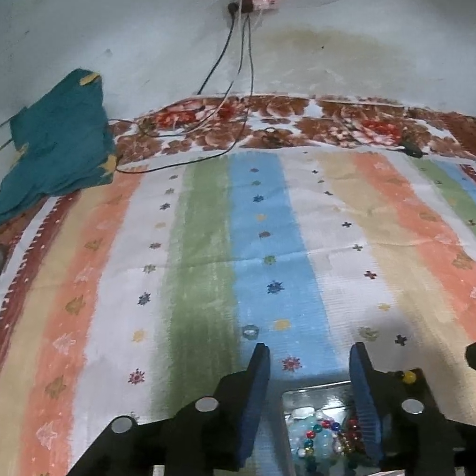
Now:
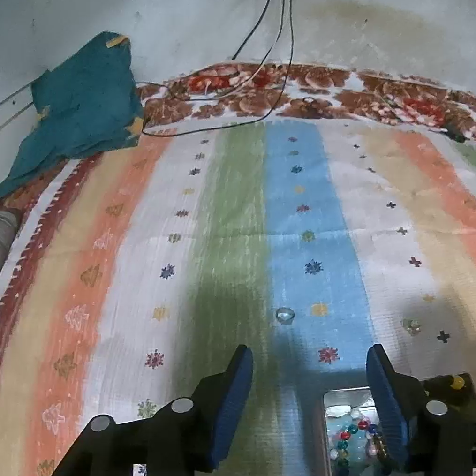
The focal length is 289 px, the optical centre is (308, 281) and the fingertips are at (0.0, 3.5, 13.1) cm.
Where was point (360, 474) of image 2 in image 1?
[329, 469]
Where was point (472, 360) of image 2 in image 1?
[430, 359]
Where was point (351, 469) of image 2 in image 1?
[319, 465]
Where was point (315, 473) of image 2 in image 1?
[286, 471]
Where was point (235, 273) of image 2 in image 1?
[205, 297]
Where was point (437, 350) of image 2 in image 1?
[395, 353]
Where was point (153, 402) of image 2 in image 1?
[136, 414]
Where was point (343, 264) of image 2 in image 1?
[302, 282]
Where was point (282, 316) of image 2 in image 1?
[248, 332]
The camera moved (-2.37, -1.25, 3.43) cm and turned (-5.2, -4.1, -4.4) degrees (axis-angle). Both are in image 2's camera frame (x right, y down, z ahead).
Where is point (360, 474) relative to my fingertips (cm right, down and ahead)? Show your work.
In image 1: (329, 469)
Lens distortion: too large to triangulate
Depth: about 21.7 cm
Right of the camera: about 4.7 cm
Down from the camera: about 17.6 cm
From the fingertips = (right, down, depth) - fingertips = (4.7, 17.6, 21.7) - (0.0, 3.5, 13.1) = (4.7, 14.1, 8.6) cm
If I closed now, would that point be between the fingertips? no
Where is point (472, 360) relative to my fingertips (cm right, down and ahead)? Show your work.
In image 1: (430, 359)
Lens distortion: too large to triangulate
Depth: about 29.7 cm
Right of the camera: about 19.7 cm
Down from the camera: about 9.5 cm
From the fingertips = (right, down, depth) - fingertips = (19.7, 9.5, 29.7) - (0.0, 3.5, 13.1) = (19.7, 6.0, 16.6) cm
If I closed now, would that point be between the fingertips? no
